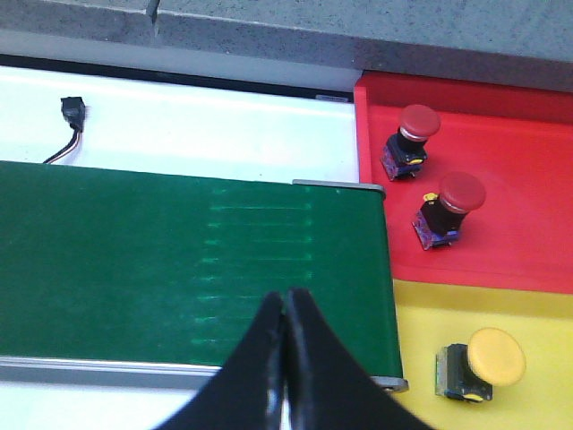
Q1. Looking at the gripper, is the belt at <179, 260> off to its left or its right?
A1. left

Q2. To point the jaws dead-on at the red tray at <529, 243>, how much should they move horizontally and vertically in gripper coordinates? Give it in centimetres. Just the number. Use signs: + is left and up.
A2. -23.4, -11.6

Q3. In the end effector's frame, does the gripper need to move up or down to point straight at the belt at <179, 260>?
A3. down

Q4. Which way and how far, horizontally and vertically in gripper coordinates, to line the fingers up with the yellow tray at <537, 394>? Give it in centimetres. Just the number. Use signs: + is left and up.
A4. -19.9, -19.6

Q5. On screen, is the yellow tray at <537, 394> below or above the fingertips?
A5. below

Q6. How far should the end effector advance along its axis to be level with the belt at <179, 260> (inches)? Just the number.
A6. 7.3

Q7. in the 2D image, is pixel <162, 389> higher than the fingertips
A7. no

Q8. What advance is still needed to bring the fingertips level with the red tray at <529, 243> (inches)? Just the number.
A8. 11.7

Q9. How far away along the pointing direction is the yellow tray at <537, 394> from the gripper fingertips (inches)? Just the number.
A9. 7.2

